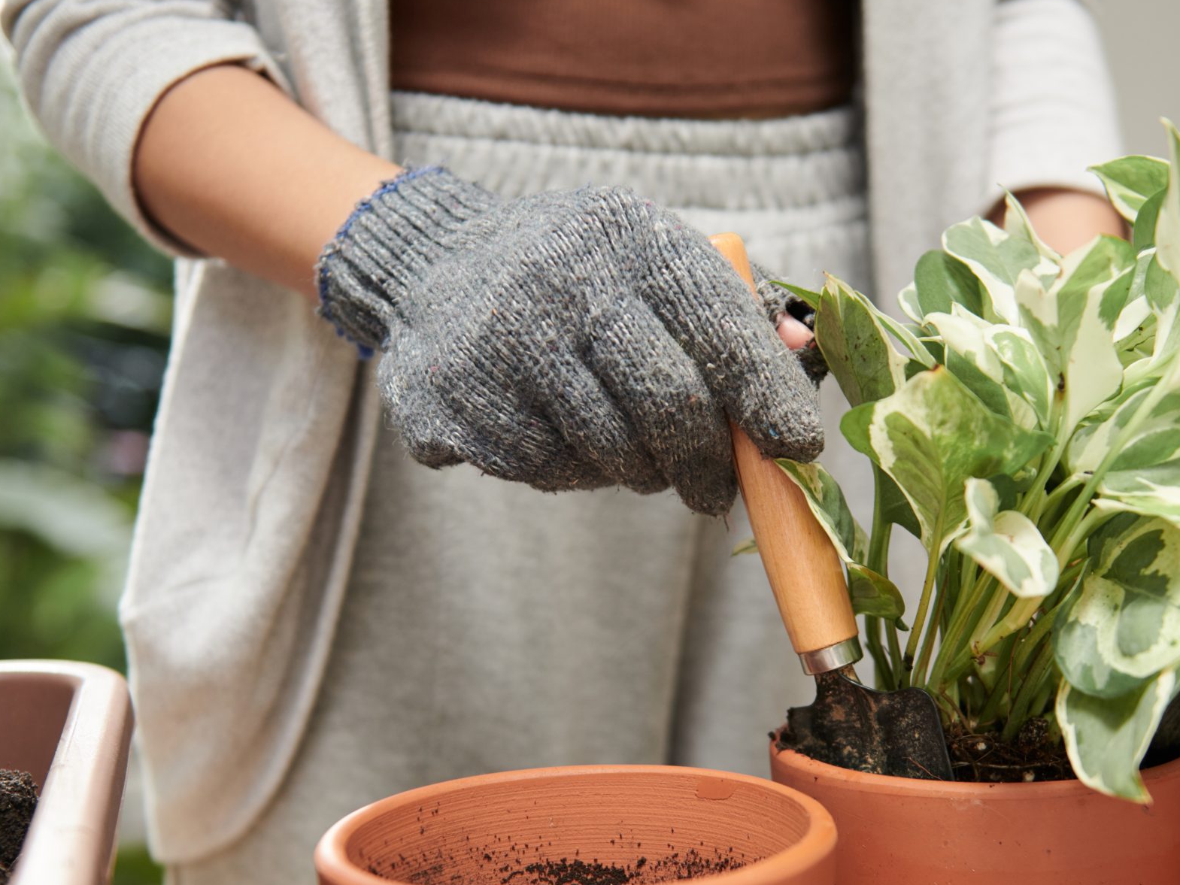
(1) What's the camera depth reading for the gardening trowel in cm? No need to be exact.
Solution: 55 centimeters.
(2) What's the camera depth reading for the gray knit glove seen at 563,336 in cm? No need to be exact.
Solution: 58 centimeters.
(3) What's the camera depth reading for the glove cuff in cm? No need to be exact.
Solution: 62 centimeters.
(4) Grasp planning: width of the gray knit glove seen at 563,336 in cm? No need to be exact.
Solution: 10 centimeters.
